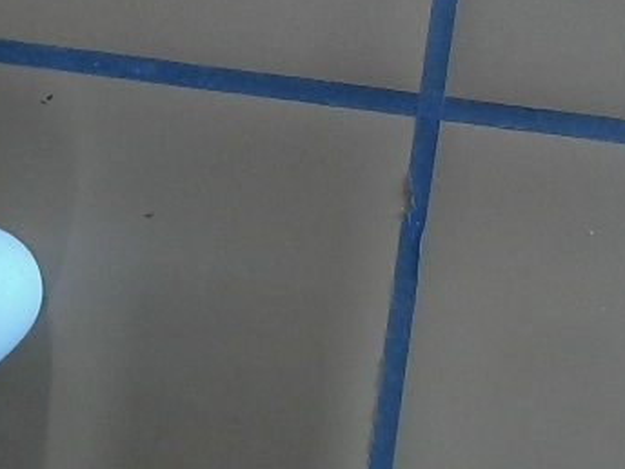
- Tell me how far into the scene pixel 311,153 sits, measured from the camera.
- Its depth is about 35.2 centimeters.
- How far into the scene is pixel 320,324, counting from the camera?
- About 35.5 centimeters.
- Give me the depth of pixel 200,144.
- About 35.9 centimeters.
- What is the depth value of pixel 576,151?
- 33.6 centimeters or so.
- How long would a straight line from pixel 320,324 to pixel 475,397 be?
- Looks like 7.1 centimeters.
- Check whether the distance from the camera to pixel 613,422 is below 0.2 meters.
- no
